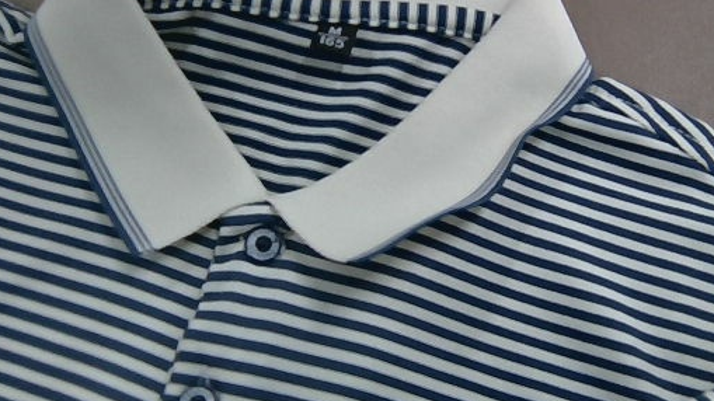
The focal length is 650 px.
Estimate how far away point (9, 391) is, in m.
0.18
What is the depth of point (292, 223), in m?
0.20
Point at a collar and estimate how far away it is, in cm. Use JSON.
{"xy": [164, 167], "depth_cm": 20.8}
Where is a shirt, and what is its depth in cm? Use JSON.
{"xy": [345, 265], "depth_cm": 20.4}
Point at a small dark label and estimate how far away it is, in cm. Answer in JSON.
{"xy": [333, 39], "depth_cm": 22.7}
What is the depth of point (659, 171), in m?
0.22
